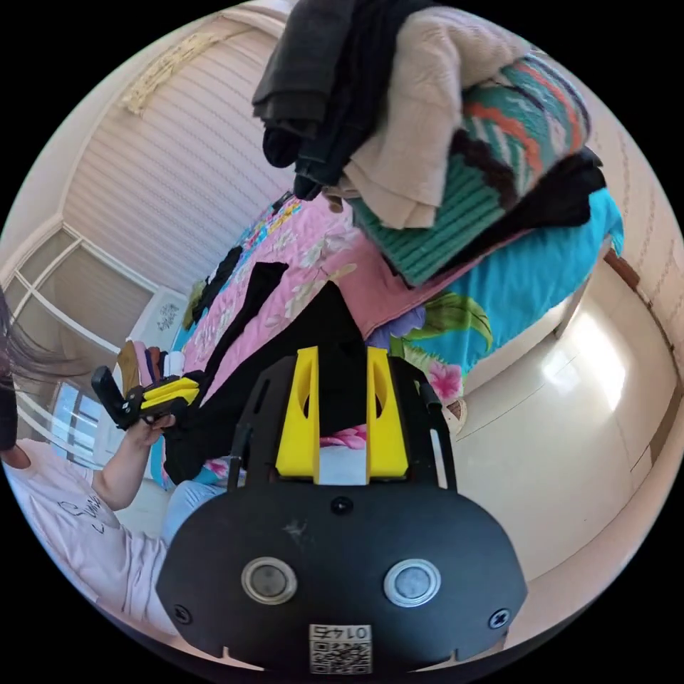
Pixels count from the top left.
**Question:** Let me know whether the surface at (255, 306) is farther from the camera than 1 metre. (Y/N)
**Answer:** N.

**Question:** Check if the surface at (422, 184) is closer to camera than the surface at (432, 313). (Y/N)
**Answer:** Y.

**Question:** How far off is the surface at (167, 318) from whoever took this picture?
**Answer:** Roughly 1.663 metres.

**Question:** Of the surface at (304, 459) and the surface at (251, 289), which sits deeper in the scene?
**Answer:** The surface at (251, 289).

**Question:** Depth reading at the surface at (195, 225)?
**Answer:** Roughly 1.469 metres.

